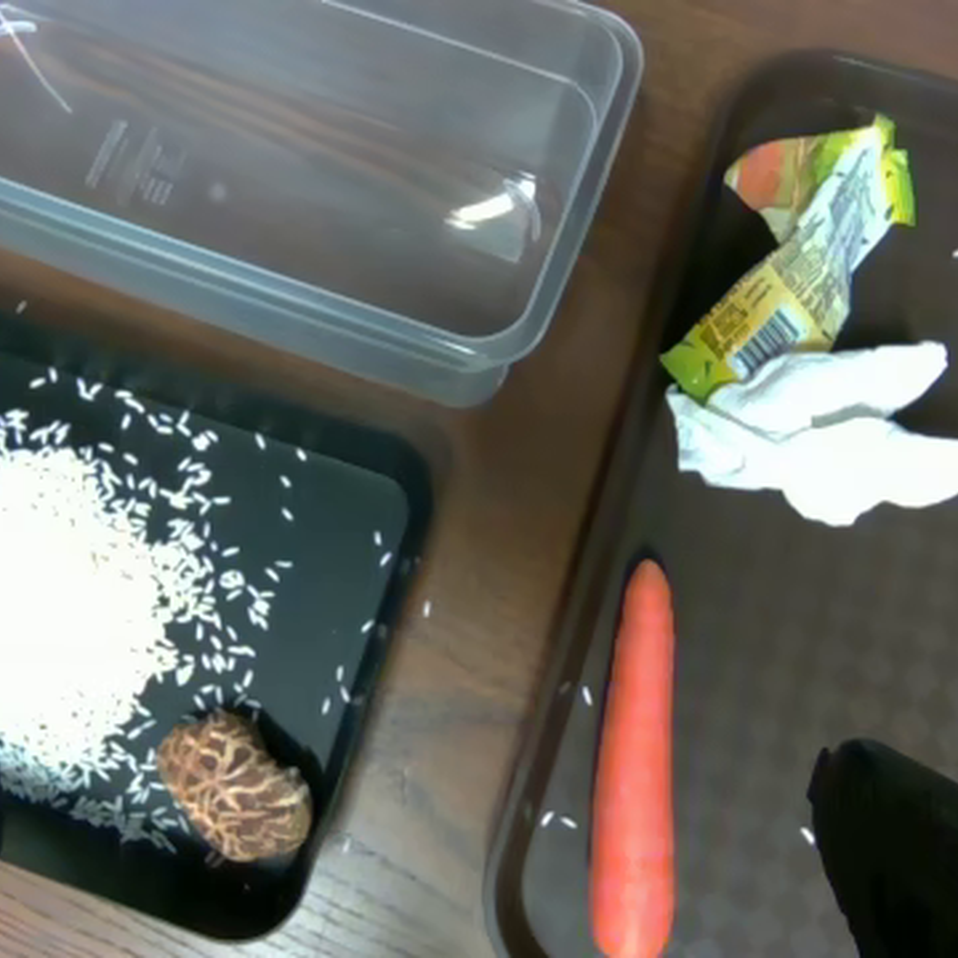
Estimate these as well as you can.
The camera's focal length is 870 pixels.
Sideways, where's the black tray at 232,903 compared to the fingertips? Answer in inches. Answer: left by 2.7 inches
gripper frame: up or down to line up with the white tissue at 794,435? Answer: down
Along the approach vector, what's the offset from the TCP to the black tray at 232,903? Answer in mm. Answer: 148 millimeters
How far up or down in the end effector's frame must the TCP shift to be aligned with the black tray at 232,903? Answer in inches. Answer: down by 8.3 inches
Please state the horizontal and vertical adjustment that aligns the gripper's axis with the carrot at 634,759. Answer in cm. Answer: right by 8.1 centimeters; down by 15.7 centimeters
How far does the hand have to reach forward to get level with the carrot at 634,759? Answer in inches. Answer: 6.6 inches
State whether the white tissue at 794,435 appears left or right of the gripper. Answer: right
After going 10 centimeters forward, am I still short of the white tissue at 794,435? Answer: yes
